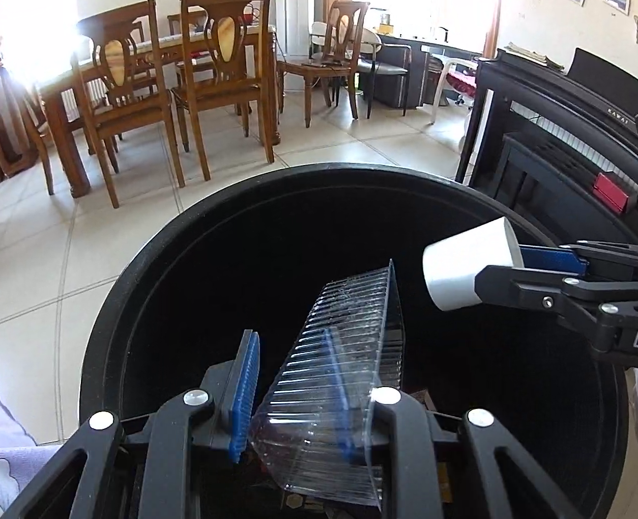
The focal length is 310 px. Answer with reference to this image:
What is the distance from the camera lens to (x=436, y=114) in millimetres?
2552

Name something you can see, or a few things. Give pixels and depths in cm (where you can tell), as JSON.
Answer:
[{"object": "ribbed clear plastic tray", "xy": [339, 370]}, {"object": "black bin", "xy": [136, 278], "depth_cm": 13.6}]

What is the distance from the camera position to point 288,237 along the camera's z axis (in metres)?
0.23

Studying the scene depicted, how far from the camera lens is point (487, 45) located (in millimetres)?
1388

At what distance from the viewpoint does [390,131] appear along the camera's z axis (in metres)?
2.26

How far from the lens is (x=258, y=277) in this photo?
22.3 centimetres

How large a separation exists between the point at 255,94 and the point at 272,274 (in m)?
1.56

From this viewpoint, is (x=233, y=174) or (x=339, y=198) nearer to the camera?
(x=339, y=198)

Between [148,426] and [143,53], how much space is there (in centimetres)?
161.8

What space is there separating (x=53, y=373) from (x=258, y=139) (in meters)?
1.79

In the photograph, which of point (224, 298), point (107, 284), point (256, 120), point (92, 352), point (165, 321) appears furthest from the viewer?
point (256, 120)

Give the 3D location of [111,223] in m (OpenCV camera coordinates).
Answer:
(-1.011, -0.182, 1.292)

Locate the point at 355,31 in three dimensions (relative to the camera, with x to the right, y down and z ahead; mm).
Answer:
(320, -1725, 1925)

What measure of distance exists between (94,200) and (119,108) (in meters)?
0.57

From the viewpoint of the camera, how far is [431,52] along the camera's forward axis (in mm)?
2554

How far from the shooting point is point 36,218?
1309 millimetres

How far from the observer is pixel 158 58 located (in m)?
1.06
